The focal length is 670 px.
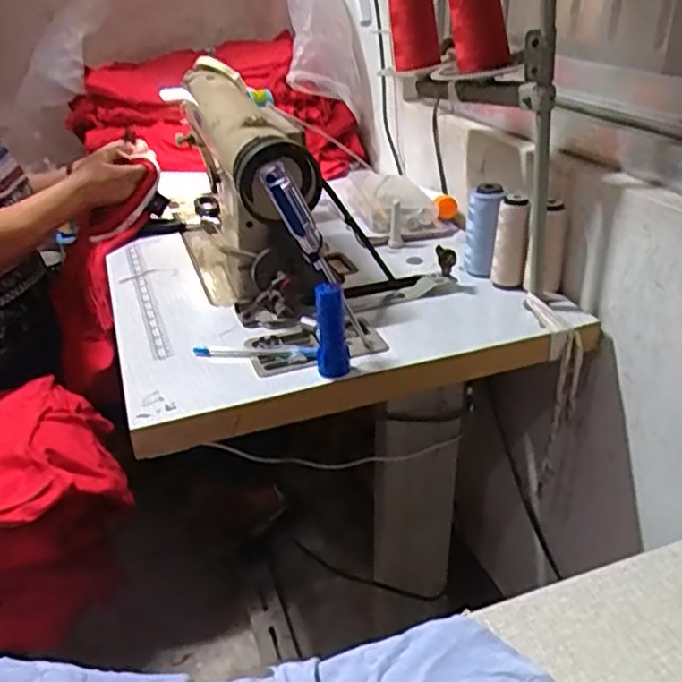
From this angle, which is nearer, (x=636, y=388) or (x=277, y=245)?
(x=636, y=388)

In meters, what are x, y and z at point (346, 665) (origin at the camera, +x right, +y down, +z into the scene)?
(0.004, 0.195, 0.403)

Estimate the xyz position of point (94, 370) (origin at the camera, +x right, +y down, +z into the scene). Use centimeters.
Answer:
(-38.4, 4.7, 104.0)

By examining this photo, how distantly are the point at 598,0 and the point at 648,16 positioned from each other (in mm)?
82

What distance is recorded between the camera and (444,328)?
825 mm

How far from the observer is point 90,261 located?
99.9cm

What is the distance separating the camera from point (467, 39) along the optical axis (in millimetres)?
752

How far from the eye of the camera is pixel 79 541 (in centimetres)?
76.7

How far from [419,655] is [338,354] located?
33.9 cm

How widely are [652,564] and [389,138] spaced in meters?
0.965

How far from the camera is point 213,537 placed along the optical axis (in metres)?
1.462

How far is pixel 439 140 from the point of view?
43.44 inches

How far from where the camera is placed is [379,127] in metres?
1.296

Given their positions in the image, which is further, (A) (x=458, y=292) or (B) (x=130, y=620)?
(B) (x=130, y=620)

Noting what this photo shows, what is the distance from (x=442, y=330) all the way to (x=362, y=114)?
0.670m

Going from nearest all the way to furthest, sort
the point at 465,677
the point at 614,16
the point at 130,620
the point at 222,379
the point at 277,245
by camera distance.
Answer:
the point at 465,677, the point at 222,379, the point at 277,245, the point at 614,16, the point at 130,620

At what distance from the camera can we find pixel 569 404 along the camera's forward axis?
0.805 m

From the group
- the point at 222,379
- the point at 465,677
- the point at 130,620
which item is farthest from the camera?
the point at 130,620

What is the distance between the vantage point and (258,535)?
1.453 metres

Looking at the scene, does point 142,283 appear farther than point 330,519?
No

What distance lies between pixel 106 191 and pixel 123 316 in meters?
0.269

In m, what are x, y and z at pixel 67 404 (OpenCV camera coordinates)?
(-0.371, 0.087, 0.907)

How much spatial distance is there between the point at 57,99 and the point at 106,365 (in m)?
0.792
